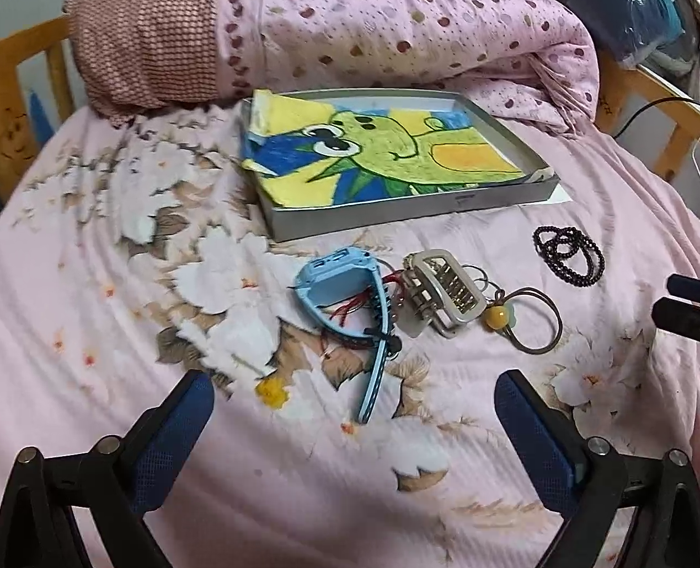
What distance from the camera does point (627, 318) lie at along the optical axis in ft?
0.850

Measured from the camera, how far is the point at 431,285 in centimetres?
22.8

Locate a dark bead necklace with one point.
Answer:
(570,253)

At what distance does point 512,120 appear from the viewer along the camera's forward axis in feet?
1.717

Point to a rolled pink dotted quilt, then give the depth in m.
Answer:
(350, 16), 0.342 m

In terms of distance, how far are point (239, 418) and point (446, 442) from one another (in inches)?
4.72

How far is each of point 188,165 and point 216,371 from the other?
25.4 cm

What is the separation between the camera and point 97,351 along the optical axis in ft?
0.594

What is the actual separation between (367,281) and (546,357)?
0.153 meters

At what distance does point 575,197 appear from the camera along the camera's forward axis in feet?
1.265

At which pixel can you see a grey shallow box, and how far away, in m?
[405,214], 0.302 m

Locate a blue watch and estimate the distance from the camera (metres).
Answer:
(350,308), 0.241 metres

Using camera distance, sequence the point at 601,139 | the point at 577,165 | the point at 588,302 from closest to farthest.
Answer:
1. the point at 588,302
2. the point at 577,165
3. the point at 601,139

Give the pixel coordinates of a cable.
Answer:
(673, 98)

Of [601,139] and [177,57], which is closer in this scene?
[177,57]

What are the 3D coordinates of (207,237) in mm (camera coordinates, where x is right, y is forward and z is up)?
(-119, 264, 38)

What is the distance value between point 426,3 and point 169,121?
1.360ft

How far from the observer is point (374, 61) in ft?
1.339

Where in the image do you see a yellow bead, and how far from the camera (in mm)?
(496, 318), 236 mm

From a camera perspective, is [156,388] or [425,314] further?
[425,314]

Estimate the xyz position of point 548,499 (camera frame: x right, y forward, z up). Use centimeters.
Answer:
(5.1, 6.3, -5.6)

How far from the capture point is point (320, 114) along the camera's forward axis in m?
0.425

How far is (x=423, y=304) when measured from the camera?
23.6cm
